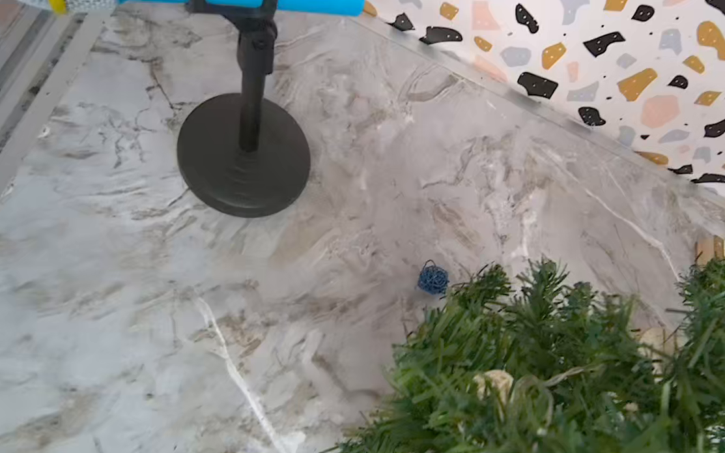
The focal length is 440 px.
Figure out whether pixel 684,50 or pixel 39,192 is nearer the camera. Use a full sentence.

For pixel 39,192 versus pixel 684,50, closer to the camera is pixel 39,192.

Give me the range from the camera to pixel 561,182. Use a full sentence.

From the lens, pixel 561,182 is about 54.1cm away.

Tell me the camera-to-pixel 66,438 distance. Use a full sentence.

Pixel 66,438 has a depth from the camera of 33.0cm.

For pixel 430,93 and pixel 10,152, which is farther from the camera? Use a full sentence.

Of the pair pixel 430,93 and pixel 10,152, the one farther out is pixel 430,93.

